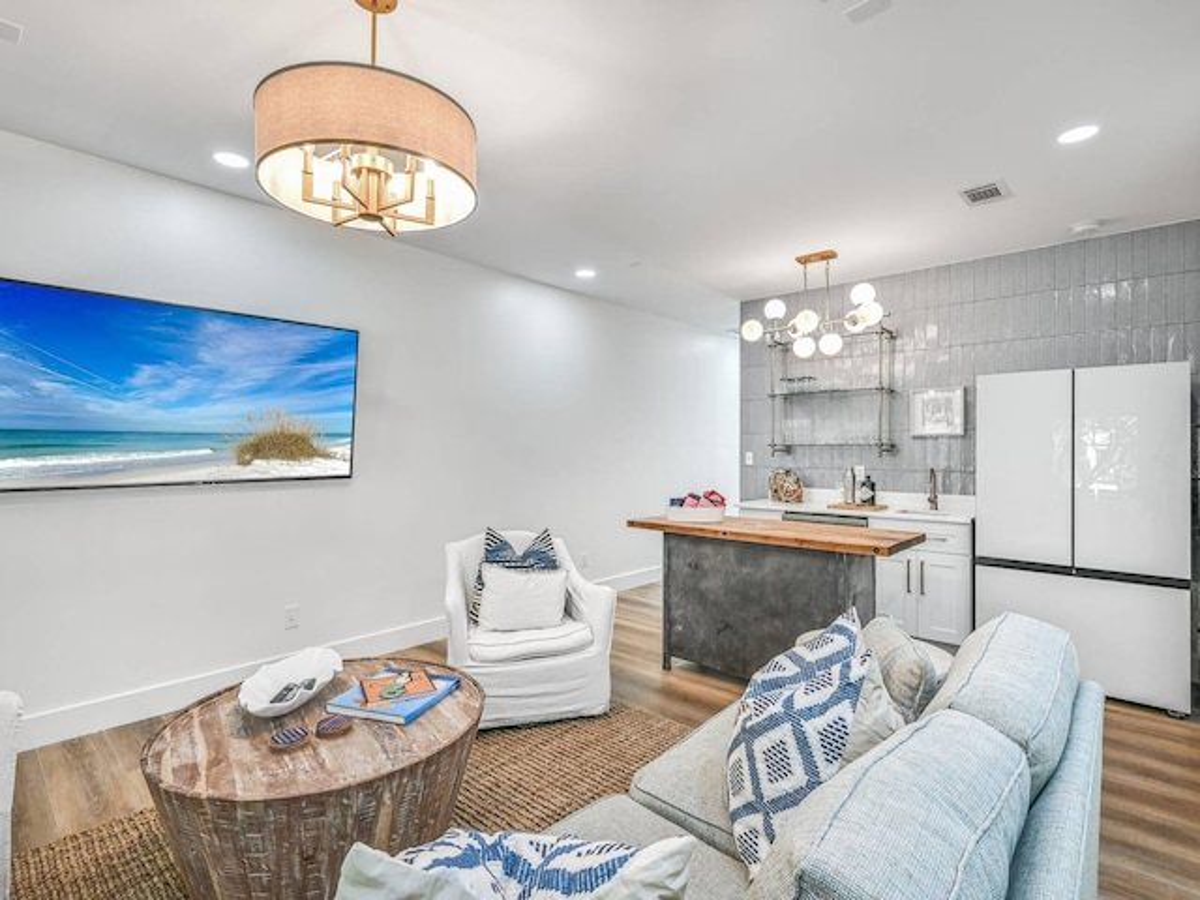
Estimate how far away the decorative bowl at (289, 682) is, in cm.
209.2
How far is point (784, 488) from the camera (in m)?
5.223
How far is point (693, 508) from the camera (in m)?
3.641
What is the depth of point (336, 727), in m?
1.858
